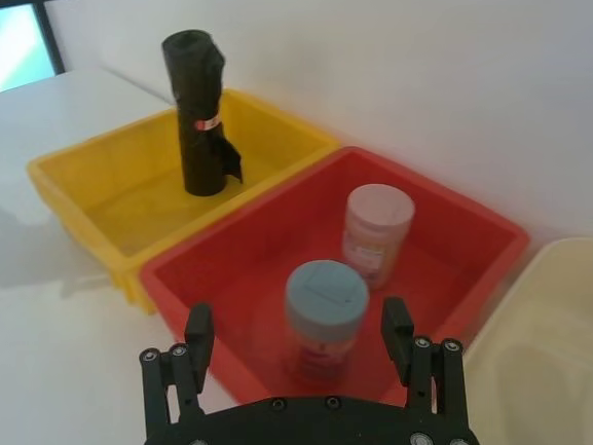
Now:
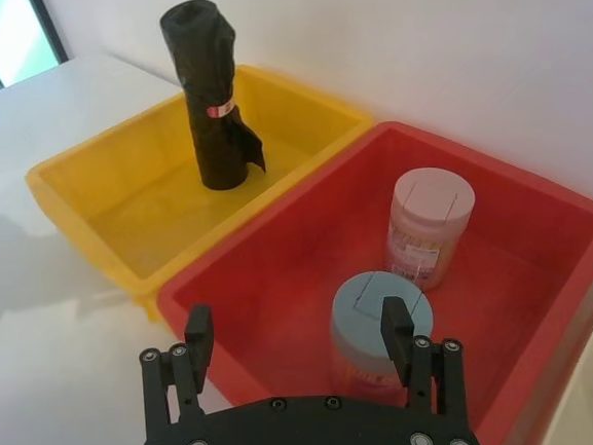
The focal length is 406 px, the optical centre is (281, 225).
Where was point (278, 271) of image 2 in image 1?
[246, 265]
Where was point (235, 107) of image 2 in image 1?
[220, 123]
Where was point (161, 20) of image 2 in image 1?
[163, 43]
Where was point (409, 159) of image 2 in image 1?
[366, 178]
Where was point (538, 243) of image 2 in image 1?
[466, 253]
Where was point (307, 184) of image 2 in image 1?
[276, 190]
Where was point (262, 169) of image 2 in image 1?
[239, 180]
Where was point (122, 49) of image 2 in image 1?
[119, 66]
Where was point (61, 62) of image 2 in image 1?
[58, 73]
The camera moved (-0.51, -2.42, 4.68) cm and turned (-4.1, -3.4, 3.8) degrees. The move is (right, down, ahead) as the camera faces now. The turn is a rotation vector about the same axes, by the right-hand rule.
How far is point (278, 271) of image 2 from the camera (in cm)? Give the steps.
Same point in image 1: (246, 265)
Lens distortion: small
With the camera's turn undone = (246, 265) rotated by (4.1, 3.4, -3.8) degrees = (272, 237)
Shift in y = 237 − 271 = -34 px
Pixels from centre = 237 − 225 = 12 px
Depth = (focal length × move down − pixels from centre × move ahead) ÷ shift = (406 × (-2.42) − 12 × 4.68) ÷ (-34) = (-982.52 − 56.16) ÷ (-34) = -1038.68 ÷ (-34) = 30.5 cm
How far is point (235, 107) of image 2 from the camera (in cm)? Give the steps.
Same point in image 1: (220, 123)
Lens distortion: small
With the camera's turn undone = (220, 123) rotated by (4.1, 3.4, -3.8) degrees = (236, 96)
Shift in y = 96 − 107 = -11 px
Pixels from centre = 96 − 225 = -129 px
Depth = (focal length × move down − pixels from centre × move ahead) ÷ shift = (406 × (-2.42) − (-129) × 4.68) ÷ (-11) = (-982.52 − (-603.72)) ÷ (-11) = -378.8 ÷ (-11) = 34.4 cm
